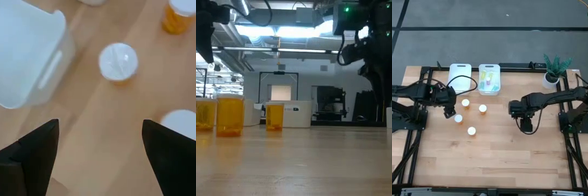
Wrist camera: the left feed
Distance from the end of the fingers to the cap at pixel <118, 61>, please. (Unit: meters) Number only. 0.117
